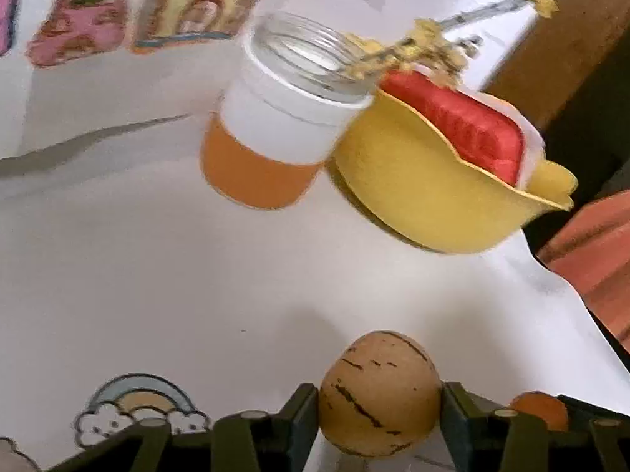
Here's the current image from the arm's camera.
Before I do anything, I need to know how wide the tan speckled fruit at pixel column 380, row 394 is. Use inches. Reply in plain English.
The physical width of the tan speckled fruit at pixel column 380, row 394 comes out to 1.6 in.
Let me know the depth of the tan speckled fruit at pixel column 380, row 394. Use inches. Reply in plain English.
The tan speckled fruit at pixel column 380, row 394 appears at a camera distance of 5.8 in.
